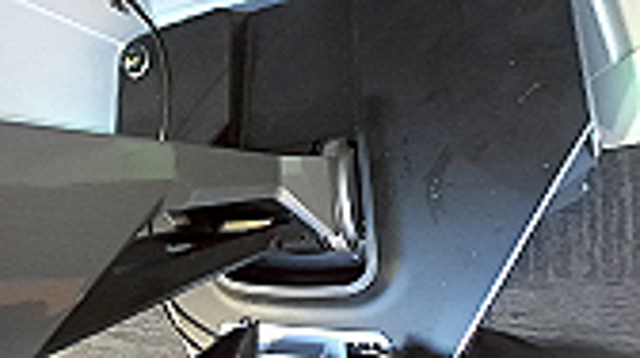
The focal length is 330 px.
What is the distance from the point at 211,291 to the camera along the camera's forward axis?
0.454 meters

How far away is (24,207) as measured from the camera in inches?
3.76

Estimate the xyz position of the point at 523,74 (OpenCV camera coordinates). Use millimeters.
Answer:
(226, -114, 351)

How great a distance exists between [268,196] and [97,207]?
136 millimetres

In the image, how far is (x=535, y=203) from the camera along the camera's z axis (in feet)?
1.100

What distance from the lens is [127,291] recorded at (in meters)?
0.135

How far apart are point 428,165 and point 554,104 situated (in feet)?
0.447

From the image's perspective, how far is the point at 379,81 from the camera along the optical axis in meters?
0.407

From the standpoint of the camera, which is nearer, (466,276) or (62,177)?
(62,177)

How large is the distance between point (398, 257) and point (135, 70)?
1.632 ft

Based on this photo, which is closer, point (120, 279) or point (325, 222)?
point (120, 279)

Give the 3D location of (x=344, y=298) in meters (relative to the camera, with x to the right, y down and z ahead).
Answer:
(0.040, 0.138, 0.391)

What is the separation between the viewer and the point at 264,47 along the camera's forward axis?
0.515 m

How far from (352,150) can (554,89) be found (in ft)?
0.706

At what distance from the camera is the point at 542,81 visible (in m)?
0.344

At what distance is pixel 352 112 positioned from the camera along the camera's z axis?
43.8 cm

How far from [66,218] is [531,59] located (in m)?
0.420

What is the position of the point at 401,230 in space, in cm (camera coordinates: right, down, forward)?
(10.4, 5.5, 37.9)

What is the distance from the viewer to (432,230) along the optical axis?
0.367m

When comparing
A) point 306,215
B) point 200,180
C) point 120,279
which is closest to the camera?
point 120,279

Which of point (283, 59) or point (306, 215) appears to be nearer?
point (306, 215)

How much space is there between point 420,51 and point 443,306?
29.1 centimetres

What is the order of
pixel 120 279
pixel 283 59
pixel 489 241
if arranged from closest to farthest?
pixel 120 279, pixel 489 241, pixel 283 59
